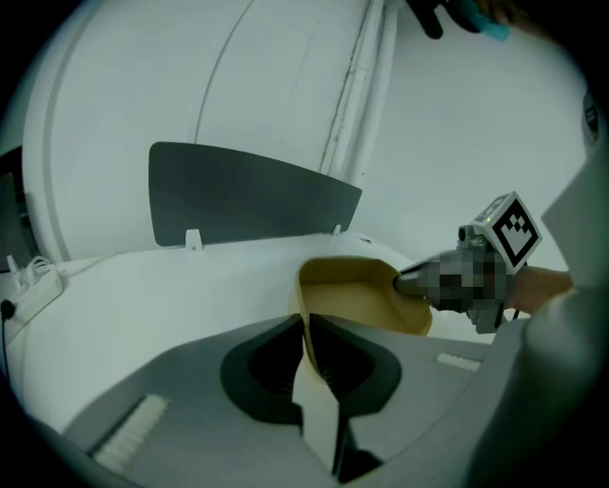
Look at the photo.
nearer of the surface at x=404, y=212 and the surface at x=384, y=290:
surface at x=384, y=290
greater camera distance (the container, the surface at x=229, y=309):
surface at x=229, y=309
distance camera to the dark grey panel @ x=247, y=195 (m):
0.357
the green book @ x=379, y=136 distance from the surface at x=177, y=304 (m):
Green book not found.
